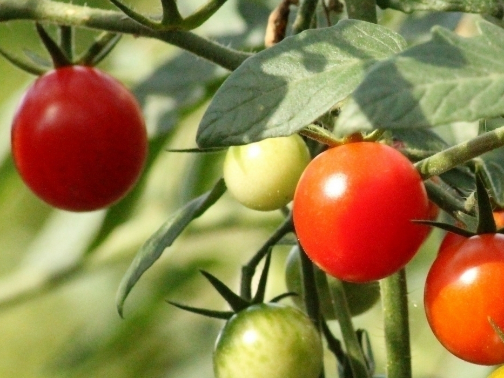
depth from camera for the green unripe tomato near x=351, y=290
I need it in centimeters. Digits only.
35.6

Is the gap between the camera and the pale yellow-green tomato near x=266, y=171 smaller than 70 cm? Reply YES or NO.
YES

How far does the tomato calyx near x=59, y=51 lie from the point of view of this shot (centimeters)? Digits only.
37.0

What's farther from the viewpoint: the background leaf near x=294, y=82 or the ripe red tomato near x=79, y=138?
ripe red tomato

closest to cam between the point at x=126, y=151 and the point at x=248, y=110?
point at x=248, y=110

